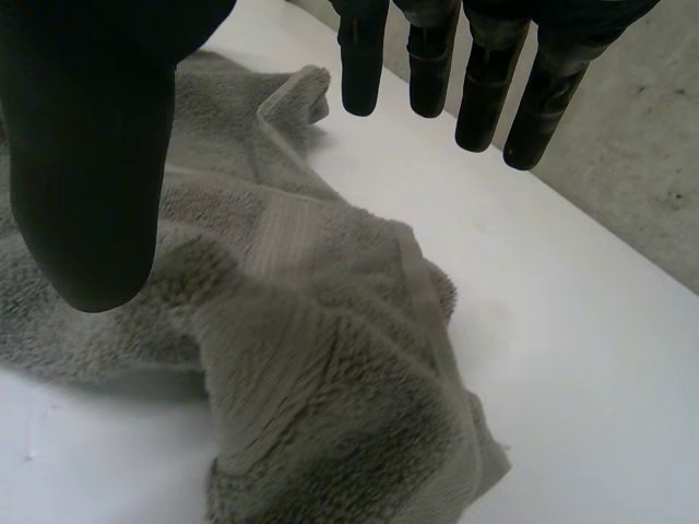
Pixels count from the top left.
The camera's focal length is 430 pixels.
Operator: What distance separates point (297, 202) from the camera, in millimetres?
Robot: 268 millimetres
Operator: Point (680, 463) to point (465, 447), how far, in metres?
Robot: 0.233 metres
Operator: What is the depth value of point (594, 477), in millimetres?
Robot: 235 millimetres
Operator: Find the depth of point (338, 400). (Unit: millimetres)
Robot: 120 millimetres
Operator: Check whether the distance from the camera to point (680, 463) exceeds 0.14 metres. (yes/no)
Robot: Yes
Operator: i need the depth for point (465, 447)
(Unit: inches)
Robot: 5.1 inches
